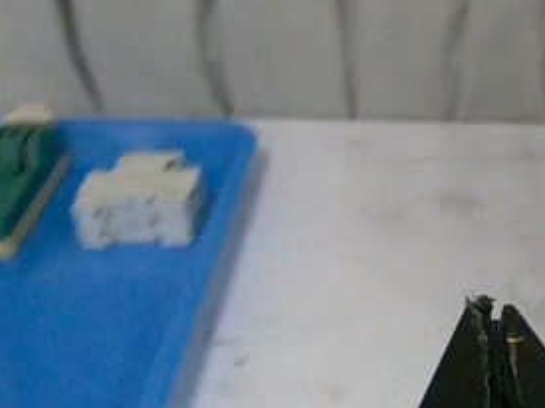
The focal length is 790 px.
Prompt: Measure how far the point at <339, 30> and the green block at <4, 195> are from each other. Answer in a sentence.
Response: Measured in 3D, the distance from the point at <339, 30> to the green block at <4, 195> is 27.3 cm.

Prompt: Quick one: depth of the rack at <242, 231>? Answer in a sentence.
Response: The camera can't see the rack from here.

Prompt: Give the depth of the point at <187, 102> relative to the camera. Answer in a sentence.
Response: The image puts the point at <187, 102> at a depth of 68.9 cm.

